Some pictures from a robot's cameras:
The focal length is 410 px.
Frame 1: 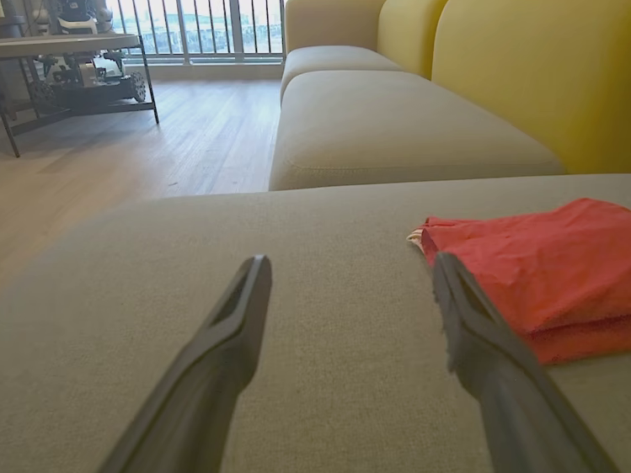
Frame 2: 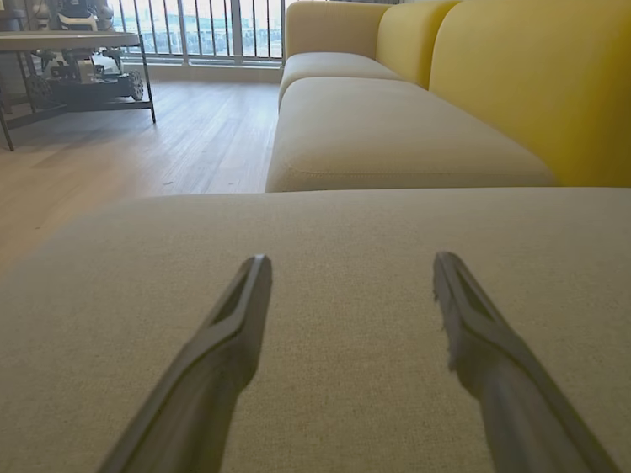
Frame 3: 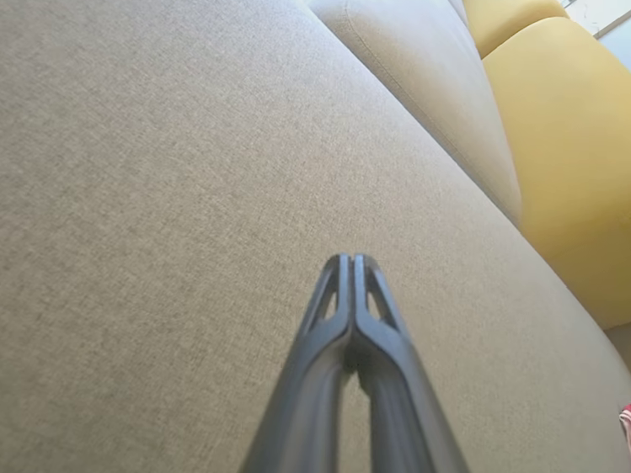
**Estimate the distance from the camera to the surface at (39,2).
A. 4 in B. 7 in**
B.

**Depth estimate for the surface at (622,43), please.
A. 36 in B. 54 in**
B.

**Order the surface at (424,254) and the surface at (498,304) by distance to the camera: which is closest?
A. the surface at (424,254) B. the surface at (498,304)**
A.

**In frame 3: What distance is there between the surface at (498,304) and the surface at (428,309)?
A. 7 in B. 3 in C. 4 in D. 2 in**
C.

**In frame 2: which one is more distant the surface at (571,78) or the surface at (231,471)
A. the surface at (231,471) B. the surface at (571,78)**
B.

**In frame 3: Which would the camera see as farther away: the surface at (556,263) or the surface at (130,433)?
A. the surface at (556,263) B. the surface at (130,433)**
A.

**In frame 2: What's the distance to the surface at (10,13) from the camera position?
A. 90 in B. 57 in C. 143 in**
A.

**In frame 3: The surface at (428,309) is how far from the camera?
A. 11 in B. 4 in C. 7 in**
A.

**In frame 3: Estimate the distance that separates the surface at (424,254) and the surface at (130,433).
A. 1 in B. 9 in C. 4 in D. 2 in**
B.

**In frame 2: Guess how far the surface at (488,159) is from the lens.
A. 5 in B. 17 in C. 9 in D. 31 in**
D.

